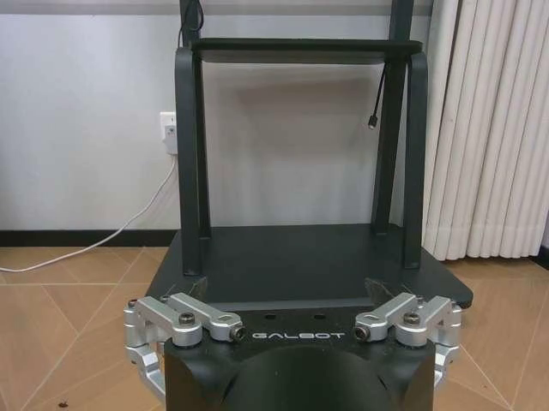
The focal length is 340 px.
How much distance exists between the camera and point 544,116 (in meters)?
0.855

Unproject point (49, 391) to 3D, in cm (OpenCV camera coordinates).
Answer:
(-38.0, 31.4, 57.4)

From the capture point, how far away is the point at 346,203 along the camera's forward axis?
1.077 metres

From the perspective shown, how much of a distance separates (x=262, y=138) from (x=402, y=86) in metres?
0.405

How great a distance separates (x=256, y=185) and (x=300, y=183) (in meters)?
0.140

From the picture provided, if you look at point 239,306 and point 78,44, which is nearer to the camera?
point 239,306

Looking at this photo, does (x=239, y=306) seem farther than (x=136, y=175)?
No

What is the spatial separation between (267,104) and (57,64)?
1.951 feet

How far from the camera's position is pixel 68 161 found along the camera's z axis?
3.326 feet

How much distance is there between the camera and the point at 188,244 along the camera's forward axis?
2.481ft

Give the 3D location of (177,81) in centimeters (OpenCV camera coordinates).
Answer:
(-19.1, -26.6, 69.2)

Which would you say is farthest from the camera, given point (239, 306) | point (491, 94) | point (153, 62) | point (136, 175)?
point (136, 175)

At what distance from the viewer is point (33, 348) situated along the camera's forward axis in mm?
670

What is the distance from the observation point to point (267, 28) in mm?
909

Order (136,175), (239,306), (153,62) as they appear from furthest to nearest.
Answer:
(136,175) → (153,62) → (239,306)

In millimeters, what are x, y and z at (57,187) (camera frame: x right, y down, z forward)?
(-665, -71, 1040)

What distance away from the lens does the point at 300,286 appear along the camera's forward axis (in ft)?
2.401

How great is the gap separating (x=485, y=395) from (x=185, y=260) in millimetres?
629

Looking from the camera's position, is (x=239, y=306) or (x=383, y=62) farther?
(x=383, y=62)

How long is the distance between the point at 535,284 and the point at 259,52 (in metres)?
0.937

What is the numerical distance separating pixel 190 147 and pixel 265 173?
353 mm

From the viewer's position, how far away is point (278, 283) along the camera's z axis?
739mm

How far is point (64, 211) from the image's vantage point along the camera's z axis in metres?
1.066
